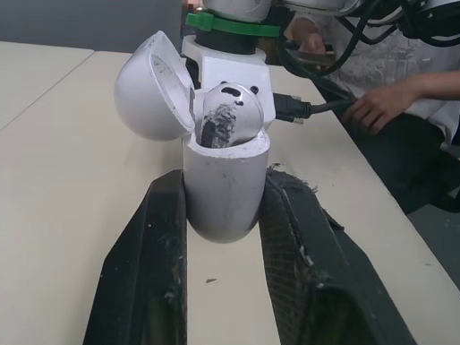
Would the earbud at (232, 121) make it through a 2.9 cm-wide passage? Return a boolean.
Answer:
True
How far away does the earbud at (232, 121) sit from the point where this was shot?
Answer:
It's about 3.1 in away.
